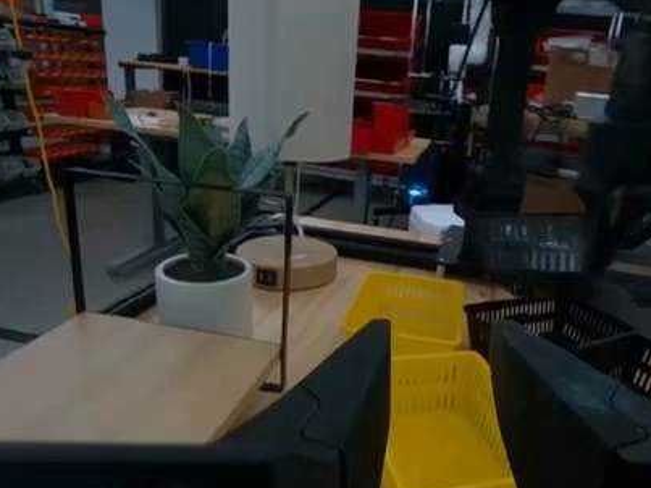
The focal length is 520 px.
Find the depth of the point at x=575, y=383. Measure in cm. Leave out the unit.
7
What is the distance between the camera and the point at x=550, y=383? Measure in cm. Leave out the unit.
7
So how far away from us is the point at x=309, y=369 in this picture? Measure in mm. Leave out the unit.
539
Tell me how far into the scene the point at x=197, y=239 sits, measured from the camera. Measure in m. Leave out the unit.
0.55
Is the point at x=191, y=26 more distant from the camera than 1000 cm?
no
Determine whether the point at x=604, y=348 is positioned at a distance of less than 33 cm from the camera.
no
